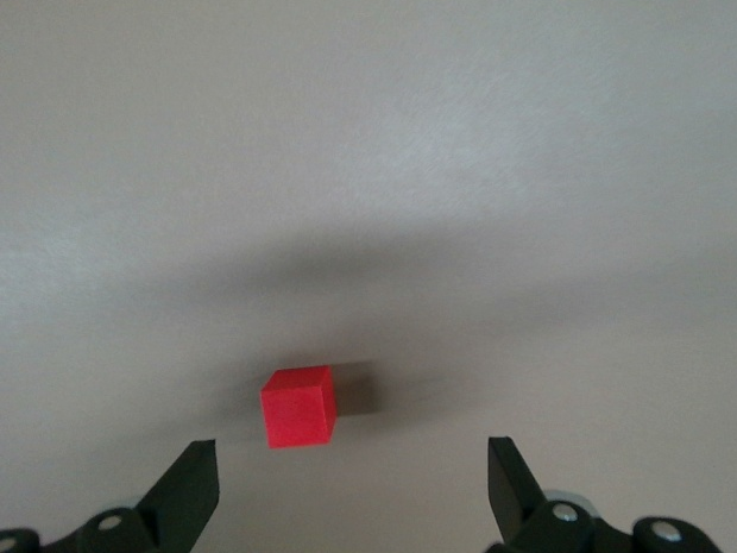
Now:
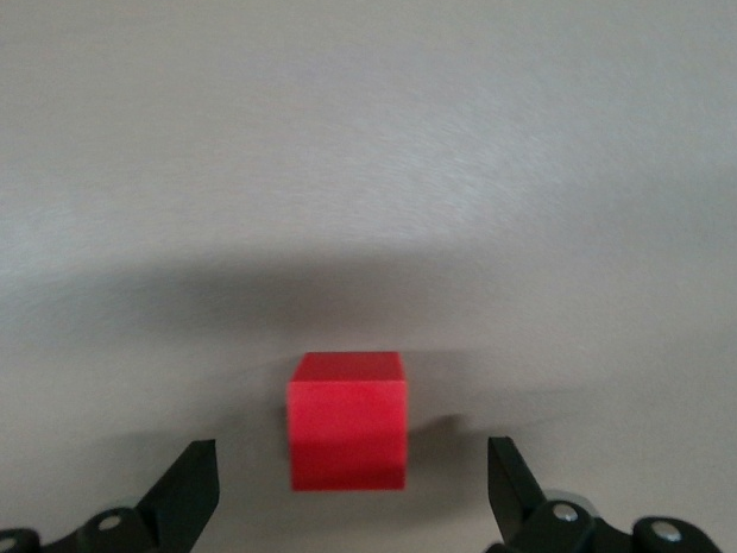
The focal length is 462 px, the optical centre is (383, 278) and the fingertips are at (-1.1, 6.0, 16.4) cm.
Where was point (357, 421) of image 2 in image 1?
[301, 411]
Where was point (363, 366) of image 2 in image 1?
[306, 379]
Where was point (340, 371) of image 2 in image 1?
[292, 384]
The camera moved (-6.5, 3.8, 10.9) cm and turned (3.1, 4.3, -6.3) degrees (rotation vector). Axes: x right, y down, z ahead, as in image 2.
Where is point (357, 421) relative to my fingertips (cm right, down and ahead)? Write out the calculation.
In image 1: (301, 411)
Lens distortion: small
Without the rotation = (301, 411) rotated by (-3.1, -4.3, 6.3) degrees = (247, 429)
Parallax in x = 247 - 357 = -110 px
Pixels from centre = 247 - 383 = -136 px
Depth = (focal length * move right - pixels from centre * move ahead) / parallax = (462 * (-6.5) - (-136) * 10.9) / (-110) = (-3003 - (-1482.4)) / (-110) = -1520.6 / (-110) = 13.8 cm
Right of the camera = (x - centre x) * depth / focal length = (357 - 383) * 13.8 / 462 = -0.8 cm
Down from the camera = (y - centre y) * depth / focal length = (421 - 278) * 13.8 / 462 = 4.3 cm
From the fingertips = (right, down, depth) - fingertips = (-0.8, 4.3, 13.8) - (-1.1, 6.0, 16.4) = (0.3, -1.7, -2.6) cm
If I closed now, would that point be between the fingertips? no
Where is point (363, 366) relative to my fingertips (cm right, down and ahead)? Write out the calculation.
In image 1: (306, 379)
Lens distortion: small
Without the rotation = (306, 379) rotated by (-3.1, -4.3, 6.3) degrees = (256, 396)
Parallax in x = 256 - 363 = -107 px
Pixels from centre = 256 - 383 = -127 px
Depth = (focal length * move right - pixels from centre * move ahead) / parallax = (462 * (-6.5) - (-127) * 10.9) / (-107) = (-3003 - (-1384.3)) / (-107) = -1618.7 / (-107) = 15.1 cm
Right of the camera = (x - centre x) * depth / focal length = (363 - 383) * 15.1 / 462 = -0.7 cm
Down from the camera = (y - centre y) * depth / focal length = (366 - 278) * 15.1 / 462 = 2.9 cm
From the fingertips = (right, down, depth) - fingertips = (-0.7, 2.9, 15.1) - (-1.1, 6.0, 16.4) = (0.4, -3.1, -1.3) cm
If I closed now, would that point be between the fingertips? no
